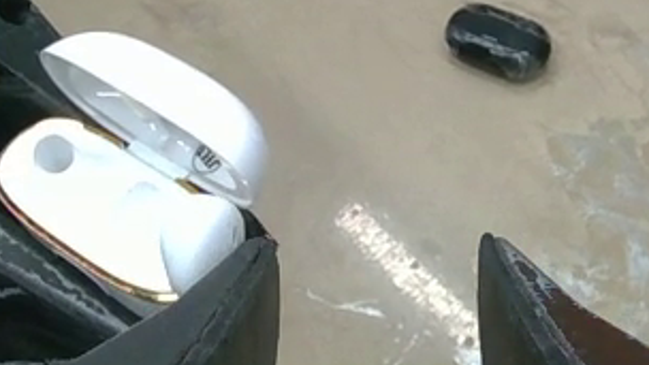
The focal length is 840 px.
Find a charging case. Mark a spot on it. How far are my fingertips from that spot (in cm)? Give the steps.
Where the fingertips would meet: at (374, 255), depth: about 14.9 cm
Charging case: at (167, 131), depth: about 16.0 cm
Forward = object depth - fingertip depth = 16.0 - 14.9 = 1.1 cm
Right of the fingertips: about -3.9 cm
Down from the fingertips: about -2.2 cm
Straight-line distance = sqrt(forward^2 + right^2 + down^2) = sqrt(1.1^2 + (-3.9)^2 + (-2.2)^2) = 4.6 cm
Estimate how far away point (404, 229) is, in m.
0.478
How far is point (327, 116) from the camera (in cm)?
52.7
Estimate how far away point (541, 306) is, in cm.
10.5
